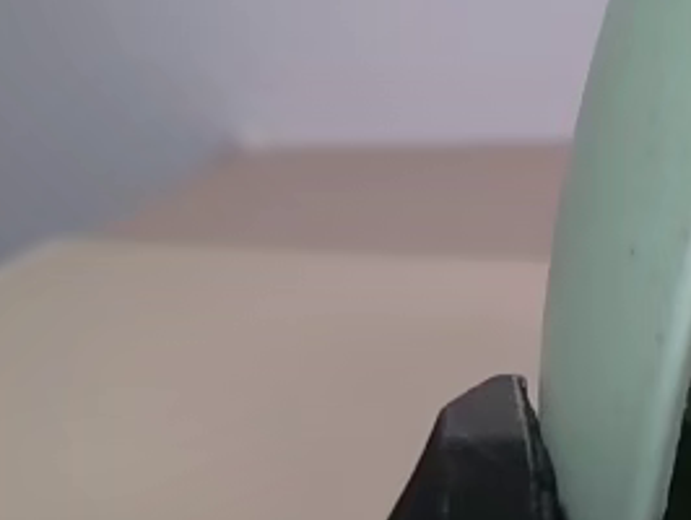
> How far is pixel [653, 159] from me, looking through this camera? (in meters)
0.064m from the camera.
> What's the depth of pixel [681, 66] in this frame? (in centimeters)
About 6.4cm from the camera.
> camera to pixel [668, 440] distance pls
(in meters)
0.062m from the camera.
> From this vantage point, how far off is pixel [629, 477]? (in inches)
I'd estimate 2.5in.
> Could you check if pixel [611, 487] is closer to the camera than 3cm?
no
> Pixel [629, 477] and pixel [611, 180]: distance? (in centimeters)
Roughly 2.0cm.
